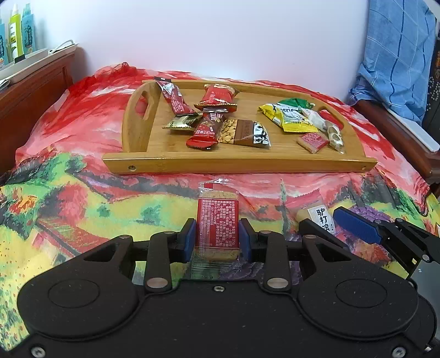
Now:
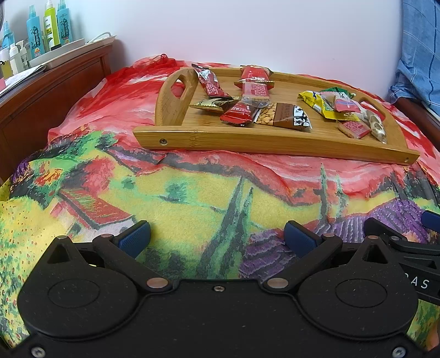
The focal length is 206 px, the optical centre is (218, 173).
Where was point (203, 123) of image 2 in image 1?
[168, 146]
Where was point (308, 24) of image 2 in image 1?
[270, 31]
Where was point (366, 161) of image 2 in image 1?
[324, 172]
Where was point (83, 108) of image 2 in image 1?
[48, 124]
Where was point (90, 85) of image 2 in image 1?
[53, 97]
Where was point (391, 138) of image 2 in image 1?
[348, 147]
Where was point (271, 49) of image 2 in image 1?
[232, 56]
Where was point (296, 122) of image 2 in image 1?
[255, 141]
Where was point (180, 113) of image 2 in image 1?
[145, 135]
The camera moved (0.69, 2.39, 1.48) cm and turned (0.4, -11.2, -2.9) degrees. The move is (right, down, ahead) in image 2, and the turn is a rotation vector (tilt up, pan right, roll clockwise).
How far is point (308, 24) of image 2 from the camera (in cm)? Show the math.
In image 1: (270, 31)
Lens distortion: too large to triangulate
Estimated depth ~ 44.0 cm
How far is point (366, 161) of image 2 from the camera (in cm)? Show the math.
In image 1: (324, 172)
Lens distortion: too large to triangulate
Estimated depth ~ 20.8 cm
